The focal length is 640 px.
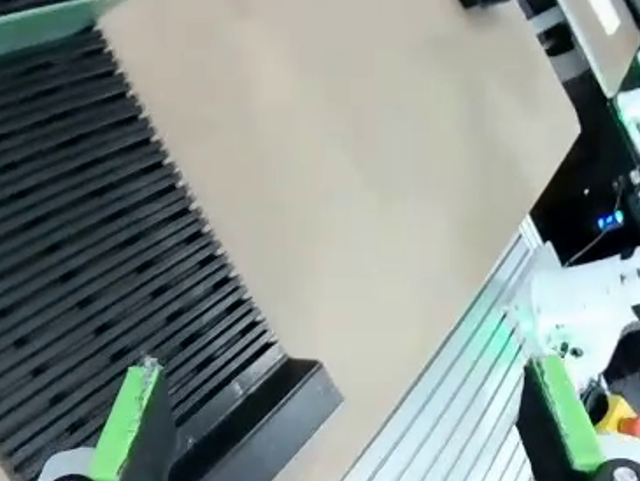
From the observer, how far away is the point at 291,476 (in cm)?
39.3

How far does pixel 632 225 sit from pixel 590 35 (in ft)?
3.969

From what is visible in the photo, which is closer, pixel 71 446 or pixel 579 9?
pixel 71 446

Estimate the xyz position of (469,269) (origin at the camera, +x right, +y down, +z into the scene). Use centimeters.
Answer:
(14.8, 3.0, 62.0)

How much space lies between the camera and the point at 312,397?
0.362 meters

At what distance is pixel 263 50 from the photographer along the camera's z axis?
497 mm

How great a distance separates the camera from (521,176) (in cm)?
77.6

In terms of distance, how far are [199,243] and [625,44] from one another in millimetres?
2384

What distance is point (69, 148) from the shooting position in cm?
32.6

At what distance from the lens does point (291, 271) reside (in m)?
0.448

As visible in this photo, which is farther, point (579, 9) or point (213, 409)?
point (579, 9)

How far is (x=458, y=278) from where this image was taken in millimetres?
601

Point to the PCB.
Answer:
(9, 39)

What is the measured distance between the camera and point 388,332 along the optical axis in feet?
1.647

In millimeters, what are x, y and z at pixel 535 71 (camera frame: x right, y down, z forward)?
(343, -267, 946)

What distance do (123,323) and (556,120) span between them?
82.0 centimetres

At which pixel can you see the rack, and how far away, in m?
(20, 225), 0.295 m

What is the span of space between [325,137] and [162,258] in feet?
0.709

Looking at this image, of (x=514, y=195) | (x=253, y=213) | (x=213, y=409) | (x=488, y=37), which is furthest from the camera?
(x=488, y=37)
